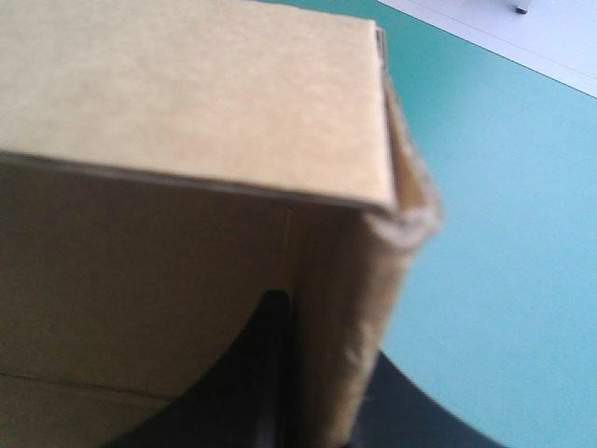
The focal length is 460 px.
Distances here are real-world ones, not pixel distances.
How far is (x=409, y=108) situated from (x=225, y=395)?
344mm

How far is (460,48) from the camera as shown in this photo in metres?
0.451

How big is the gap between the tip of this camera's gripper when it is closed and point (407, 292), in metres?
0.168

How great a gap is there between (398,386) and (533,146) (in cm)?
35.0

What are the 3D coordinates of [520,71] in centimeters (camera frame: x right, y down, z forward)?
(21.0, -12.3, 43.9)

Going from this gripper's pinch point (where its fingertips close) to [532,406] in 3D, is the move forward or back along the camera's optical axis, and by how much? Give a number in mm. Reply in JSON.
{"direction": "forward", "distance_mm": 120}

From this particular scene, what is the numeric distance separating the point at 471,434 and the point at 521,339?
0.233 meters

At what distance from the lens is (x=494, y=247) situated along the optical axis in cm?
30.4

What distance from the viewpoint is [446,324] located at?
26.6 centimetres

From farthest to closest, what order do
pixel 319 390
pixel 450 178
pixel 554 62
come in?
pixel 554 62 > pixel 450 178 > pixel 319 390

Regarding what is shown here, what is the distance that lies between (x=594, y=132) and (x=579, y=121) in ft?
0.048

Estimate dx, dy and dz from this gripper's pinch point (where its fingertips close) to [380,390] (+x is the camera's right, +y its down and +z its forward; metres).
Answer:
(0.012, -0.002, -0.047)

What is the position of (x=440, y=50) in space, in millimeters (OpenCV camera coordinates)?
(137, -145, 443)

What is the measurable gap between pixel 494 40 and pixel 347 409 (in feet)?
1.582

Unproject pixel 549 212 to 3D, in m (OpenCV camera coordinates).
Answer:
(0.179, 0.007, 0.329)

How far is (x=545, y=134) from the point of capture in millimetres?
384

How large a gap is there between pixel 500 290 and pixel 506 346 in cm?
3.6

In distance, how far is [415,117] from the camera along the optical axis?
0.376 metres

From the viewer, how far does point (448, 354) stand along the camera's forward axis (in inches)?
10.03

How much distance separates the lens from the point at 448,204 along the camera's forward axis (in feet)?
1.057

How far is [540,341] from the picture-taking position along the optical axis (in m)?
0.266

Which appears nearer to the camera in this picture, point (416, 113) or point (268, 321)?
point (268, 321)

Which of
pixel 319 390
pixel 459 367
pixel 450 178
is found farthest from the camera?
pixel 450 178

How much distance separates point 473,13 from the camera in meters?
0.497

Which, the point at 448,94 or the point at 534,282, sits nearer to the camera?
the point at 534,282

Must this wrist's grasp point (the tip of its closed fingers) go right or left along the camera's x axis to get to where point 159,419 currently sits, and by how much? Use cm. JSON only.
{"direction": "left", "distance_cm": 2.1}

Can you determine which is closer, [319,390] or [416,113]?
[319,390]
